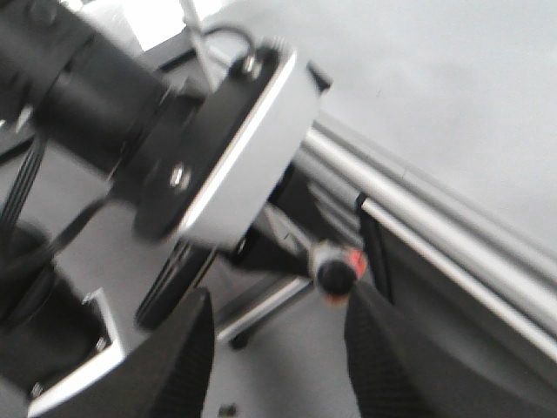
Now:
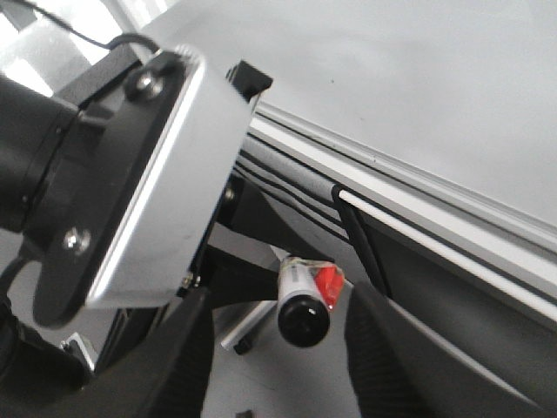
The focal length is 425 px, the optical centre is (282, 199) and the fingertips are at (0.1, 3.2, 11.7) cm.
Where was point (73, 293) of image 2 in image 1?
[172, 218]
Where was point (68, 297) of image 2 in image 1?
[168, 220]
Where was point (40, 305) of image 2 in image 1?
[142, 223]
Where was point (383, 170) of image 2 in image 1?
[409, 186]
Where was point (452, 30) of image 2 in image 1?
[498, 65]
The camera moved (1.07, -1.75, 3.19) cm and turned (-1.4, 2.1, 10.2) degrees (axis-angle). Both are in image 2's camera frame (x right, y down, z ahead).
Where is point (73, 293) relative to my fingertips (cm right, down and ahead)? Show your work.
In image 1: (172, 218)
Lens distortion: small
Corrected for the turn = (172, 218) rotated by (1.4, -2.1, -10.2) degrees = (160, 229)
Shift in x = 160 - 73 = 87 px
Pixels from centre = 160 - 282 = -122 px
Depth = (focal length * move right - pixels from centre * move ahead) / shift = (425 * 1.07 - (-122) * 3.19) / 87 = (454.75 - (-389.18)) / 87 = 843.93 / 87 = 9.7 cm
Right of the camera = (x - centre x) * depth / focal length = (73 - 282) * 9.7 / 425 = -4.8 cm
Down from the camera = (y - centre y) * depth / focal length = (293 - 199) * 9.7 / 425 = 2.1 cm
Offset = (right, down, depth) - fingertips = (-4.8, 2.1, 9.7) - (0.1, 3.2, 11.7) = (-4.9, -1.1, -2.0) cm
Would closing now pinch that exact spot? no
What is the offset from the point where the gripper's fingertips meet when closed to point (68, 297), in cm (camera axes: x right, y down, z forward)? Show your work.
In image 1: (168, 220)
Lens distortion: small
Corrected for the turn = (168, 220) rotated by (1.4, -2.1, -10.2) degrees = (156, 231)
Shift in x = 156 - 68 = 88 px
Pixels from centre = 156 - 282 = -126 px
Depth = (focal length * move right - pixels from centre * move ahead) / shift = (425 * 1.07 - (-126) * 3.19) / 88 = (454.75 - (-401.94)) / 88 = 856.69 / 88 = 9.7 cm
Right of the camera = (x - centre x) * depth / focal length = (68 - 282) * 9.7 / 425 = -4.9 cm
Down from the camera = (y - centre y) * depth / focal length = (297 - 199) * 9.7 / 425 = 2.2 cm
Offset = (right, down, depth) - fingertips = (-4.9, 2.2, 9.7) - (0.1, 3.2, 11.7) = (-5.0, -1.0, -2.0) cm
Would closing now pinch that exact spot? maybe
